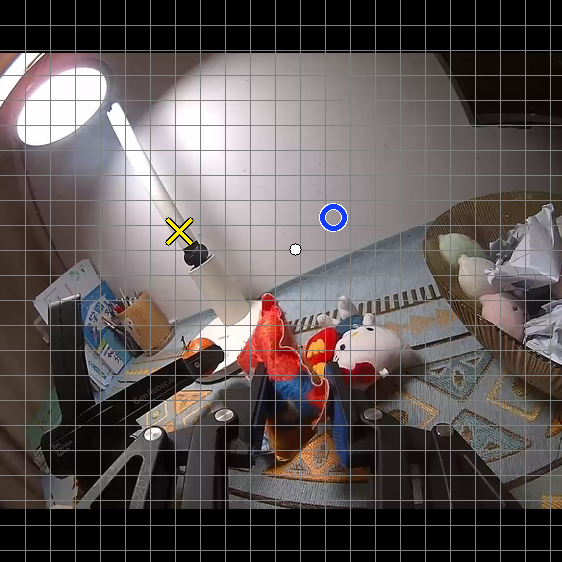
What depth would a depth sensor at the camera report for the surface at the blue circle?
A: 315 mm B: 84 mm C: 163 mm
A
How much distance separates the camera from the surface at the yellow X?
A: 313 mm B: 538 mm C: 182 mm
A
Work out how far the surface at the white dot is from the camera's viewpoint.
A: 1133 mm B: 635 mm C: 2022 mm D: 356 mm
D
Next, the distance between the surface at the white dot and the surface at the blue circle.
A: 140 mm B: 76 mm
B
